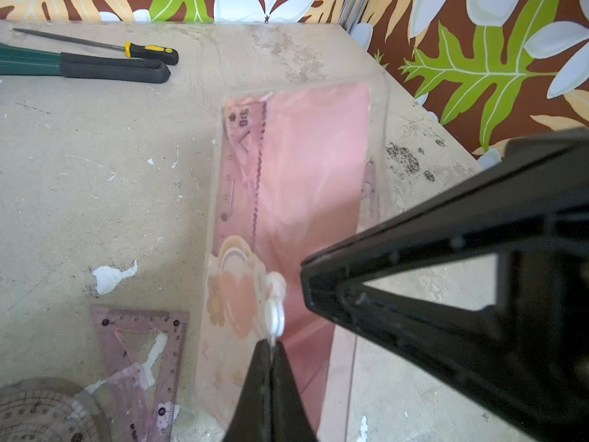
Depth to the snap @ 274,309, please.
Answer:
The snap @ 274,309 sits about 9.2cm away.
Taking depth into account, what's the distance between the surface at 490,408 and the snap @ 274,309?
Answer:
About 6.3cm.
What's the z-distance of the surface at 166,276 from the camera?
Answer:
Depth: 19.0cm.
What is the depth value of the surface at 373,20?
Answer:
It's about 58.2cm away.
